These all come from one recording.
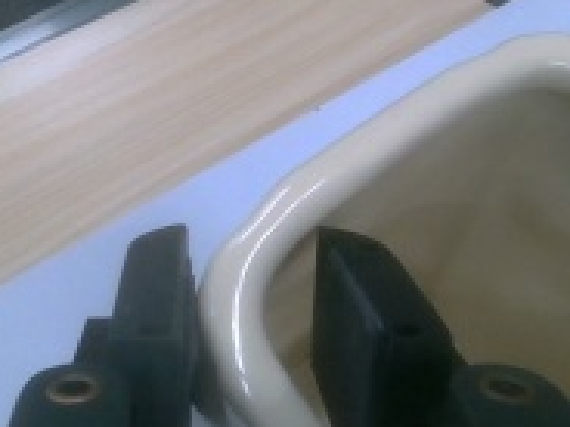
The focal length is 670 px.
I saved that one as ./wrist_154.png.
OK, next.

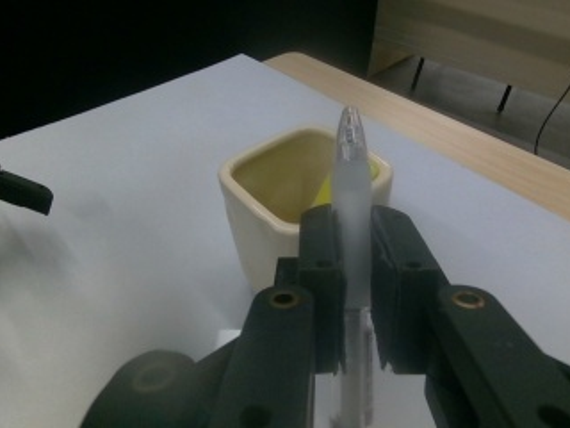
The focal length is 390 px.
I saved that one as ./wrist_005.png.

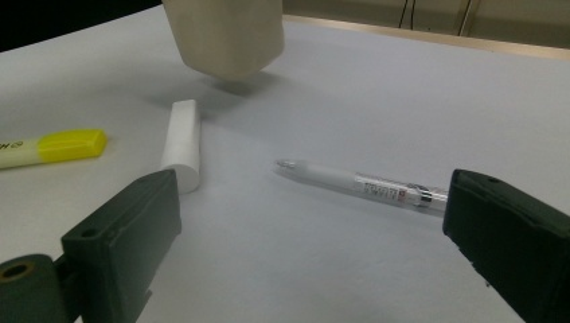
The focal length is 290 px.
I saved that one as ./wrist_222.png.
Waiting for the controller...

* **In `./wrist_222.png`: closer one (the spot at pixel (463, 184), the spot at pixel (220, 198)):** spot at pixel (463, 184)
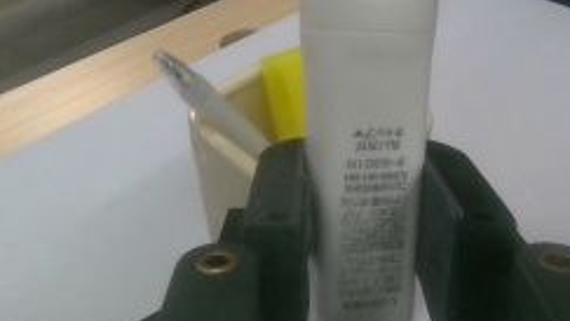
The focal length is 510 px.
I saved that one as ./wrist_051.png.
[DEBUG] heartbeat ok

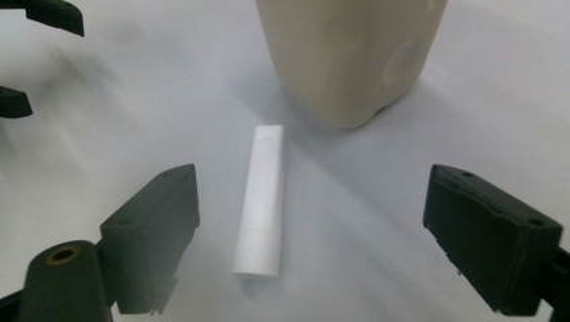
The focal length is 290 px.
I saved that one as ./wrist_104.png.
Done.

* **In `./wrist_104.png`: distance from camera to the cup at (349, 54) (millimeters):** 131
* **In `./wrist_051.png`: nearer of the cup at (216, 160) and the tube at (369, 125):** tube
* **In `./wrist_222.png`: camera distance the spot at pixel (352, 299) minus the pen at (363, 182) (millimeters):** -45
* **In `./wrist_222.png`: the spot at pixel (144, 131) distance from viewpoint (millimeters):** 244
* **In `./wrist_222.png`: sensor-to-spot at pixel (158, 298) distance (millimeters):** 136
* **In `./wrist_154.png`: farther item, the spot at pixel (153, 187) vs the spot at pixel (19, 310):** spot at pixel (153, 187)
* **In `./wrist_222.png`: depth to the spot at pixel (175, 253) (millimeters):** 153
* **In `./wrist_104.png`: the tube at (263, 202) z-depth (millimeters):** 157
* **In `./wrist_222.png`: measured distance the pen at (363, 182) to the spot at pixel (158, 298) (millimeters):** 125
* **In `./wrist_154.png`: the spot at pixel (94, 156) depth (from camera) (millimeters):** 264
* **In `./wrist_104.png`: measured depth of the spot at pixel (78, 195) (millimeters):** 205
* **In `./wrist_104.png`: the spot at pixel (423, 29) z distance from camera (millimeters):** 142
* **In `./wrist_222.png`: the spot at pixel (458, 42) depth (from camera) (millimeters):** 406
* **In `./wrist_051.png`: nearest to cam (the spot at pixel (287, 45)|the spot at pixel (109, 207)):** spot at pixel (109, 207)
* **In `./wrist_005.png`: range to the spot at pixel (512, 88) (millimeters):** 1786
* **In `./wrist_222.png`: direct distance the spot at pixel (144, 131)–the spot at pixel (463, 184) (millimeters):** 235
